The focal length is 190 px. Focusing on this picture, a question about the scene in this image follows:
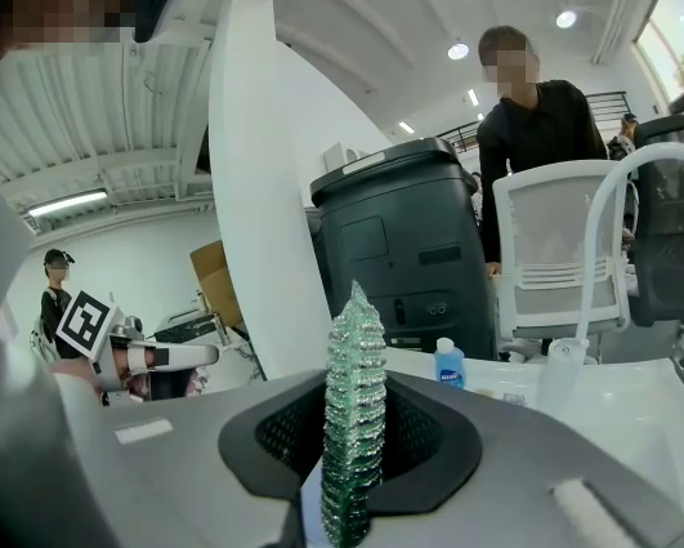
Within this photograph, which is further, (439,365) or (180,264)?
(180,264)

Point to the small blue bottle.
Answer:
[450,362]

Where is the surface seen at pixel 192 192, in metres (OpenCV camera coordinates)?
(-2.628, -1.404, 2.845)

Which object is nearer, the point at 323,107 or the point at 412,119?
the point at 323,107

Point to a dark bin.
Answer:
[410, 250]

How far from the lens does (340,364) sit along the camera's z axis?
0.08 metres

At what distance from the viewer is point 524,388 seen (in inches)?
8.70

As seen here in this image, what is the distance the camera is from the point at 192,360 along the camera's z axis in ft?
0.61

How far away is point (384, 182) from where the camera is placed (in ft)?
1.77

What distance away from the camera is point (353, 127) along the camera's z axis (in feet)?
7.46

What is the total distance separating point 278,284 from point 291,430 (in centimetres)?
53.1

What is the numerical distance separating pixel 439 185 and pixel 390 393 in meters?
0.56

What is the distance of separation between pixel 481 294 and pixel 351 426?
1.919 feet

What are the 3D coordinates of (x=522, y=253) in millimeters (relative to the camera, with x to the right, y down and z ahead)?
(559, -66, 461)

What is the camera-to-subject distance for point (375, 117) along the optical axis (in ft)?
14.92

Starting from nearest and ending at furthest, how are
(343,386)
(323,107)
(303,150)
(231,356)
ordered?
(343,386) < (231,356) < (303,150) < (323,107)

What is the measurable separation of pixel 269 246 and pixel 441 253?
0.50 metres

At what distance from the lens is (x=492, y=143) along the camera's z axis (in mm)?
491

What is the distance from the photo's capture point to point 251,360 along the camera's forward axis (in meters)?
0.76
